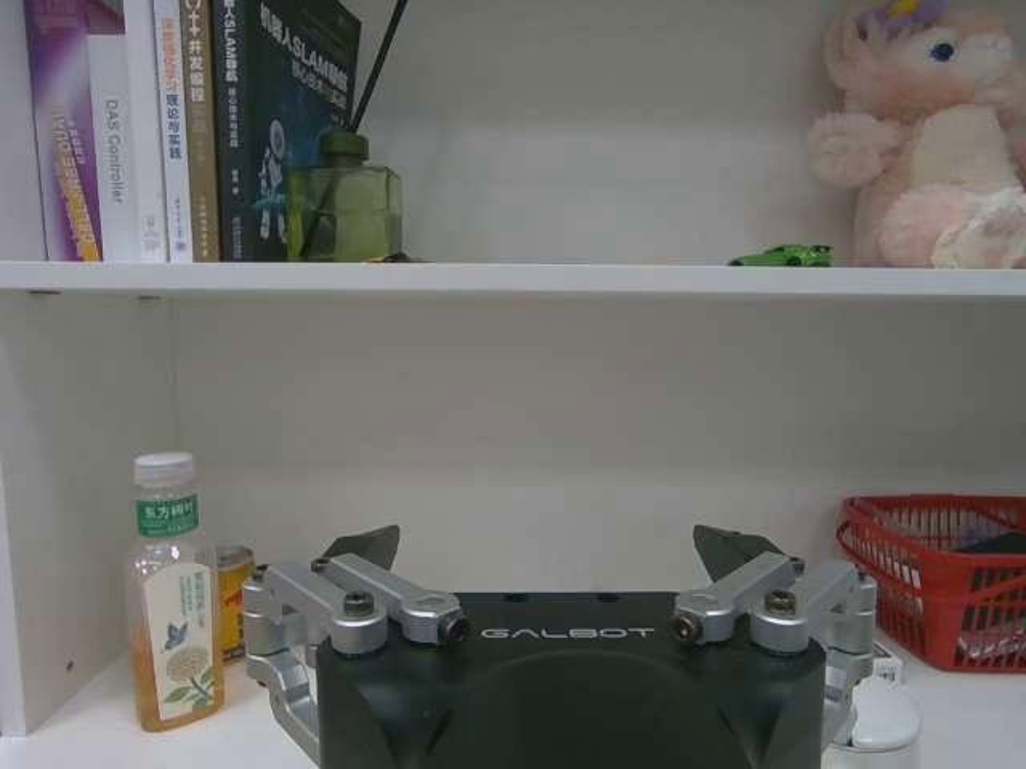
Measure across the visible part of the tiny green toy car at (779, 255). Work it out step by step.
Real size ≈ 6.6 cm
Opposite edges: (746, 255), (832, 255)
Size in pixels = 832 − 746 = 86 px
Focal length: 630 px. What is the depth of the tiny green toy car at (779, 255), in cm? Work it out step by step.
Distance = focal length × real size ÷ size in pixels = 630 × 6.6 ÷ 86 = 48.3 cm
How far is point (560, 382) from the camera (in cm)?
68.1
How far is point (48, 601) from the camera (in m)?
0.49
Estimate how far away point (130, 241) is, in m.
0.48
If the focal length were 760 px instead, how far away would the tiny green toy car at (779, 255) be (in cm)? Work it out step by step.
Distance = focal length × real size ÷ size in pixels = 760 × 6.6 ÷ 86 = 58.3 cm
